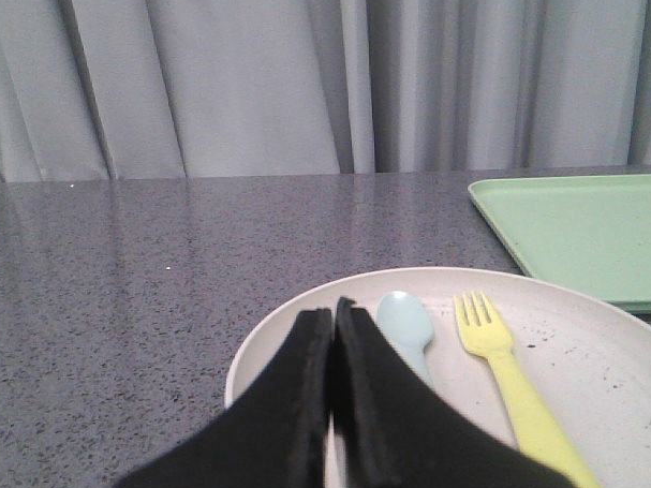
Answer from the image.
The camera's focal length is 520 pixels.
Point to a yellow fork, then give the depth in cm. [514, 389], 24.3 centimetres
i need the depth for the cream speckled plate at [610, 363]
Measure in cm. 26.1
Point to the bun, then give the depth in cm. No bun in this image
